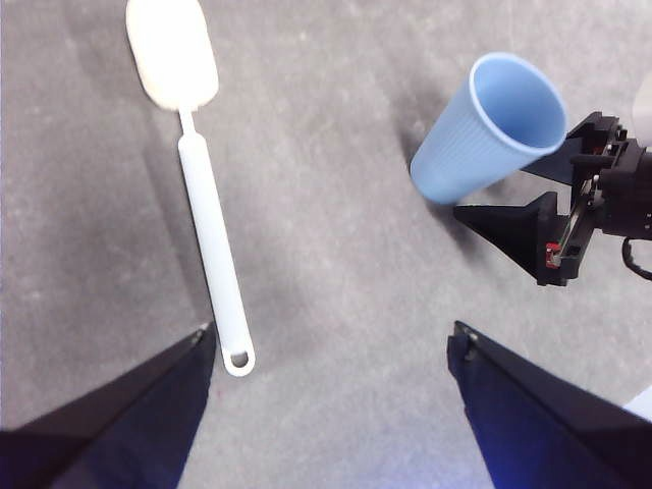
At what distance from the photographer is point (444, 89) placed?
47.0 centimetres

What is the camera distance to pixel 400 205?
39.5 centimetres

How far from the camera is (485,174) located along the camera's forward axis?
348 millimetres

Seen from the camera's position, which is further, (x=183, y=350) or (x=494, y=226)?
(x=494, y=226)

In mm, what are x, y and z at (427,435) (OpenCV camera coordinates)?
(17, 35, 84)

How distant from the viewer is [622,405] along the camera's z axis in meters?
0.397

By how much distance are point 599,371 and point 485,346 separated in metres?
0.377

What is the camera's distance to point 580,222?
0.309 meters

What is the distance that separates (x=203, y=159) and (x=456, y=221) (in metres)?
0.221

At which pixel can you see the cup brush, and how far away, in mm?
[204,205], 312 mm

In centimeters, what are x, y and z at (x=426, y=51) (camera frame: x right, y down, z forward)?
(9.6, -20.1, 48.1)

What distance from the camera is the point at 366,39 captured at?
1.502ft

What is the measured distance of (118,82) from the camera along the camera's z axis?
1.138 feet

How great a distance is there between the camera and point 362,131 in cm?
41.1

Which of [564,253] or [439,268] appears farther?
[439,268]

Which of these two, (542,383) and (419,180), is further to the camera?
(419,180)

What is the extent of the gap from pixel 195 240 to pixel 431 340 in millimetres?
191

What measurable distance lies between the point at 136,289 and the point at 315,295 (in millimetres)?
120
